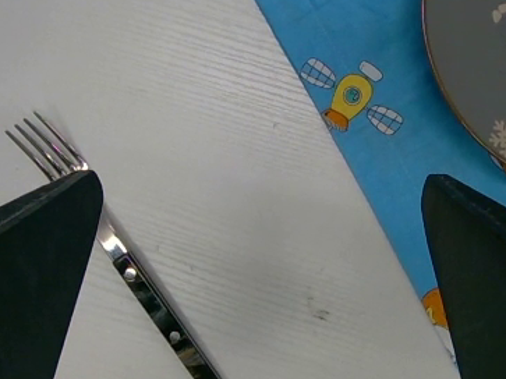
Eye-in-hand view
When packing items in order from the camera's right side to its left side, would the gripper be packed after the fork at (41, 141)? no
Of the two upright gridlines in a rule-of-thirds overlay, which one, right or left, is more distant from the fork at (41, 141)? right
